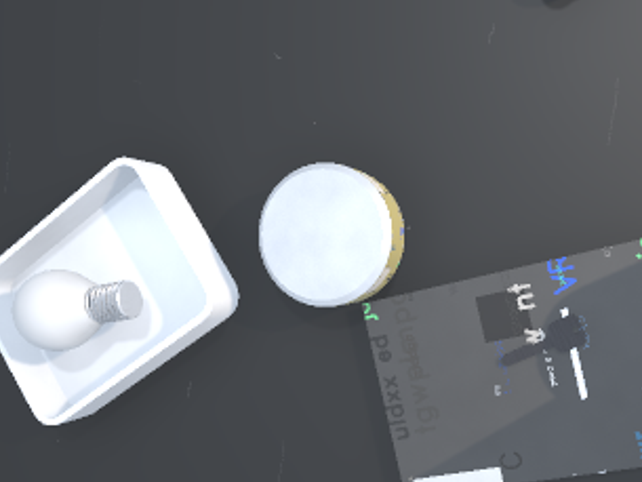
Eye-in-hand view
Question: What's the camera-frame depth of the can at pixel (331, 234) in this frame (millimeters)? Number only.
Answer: 401

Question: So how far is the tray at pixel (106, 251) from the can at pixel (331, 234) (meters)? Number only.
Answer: 0.187

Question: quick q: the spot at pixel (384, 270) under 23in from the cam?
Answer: Yes

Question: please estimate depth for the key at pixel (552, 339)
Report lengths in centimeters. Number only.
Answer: 37.0

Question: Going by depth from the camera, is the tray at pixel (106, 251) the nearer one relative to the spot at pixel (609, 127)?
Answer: No

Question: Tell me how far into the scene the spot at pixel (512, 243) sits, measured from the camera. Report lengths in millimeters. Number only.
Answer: 393

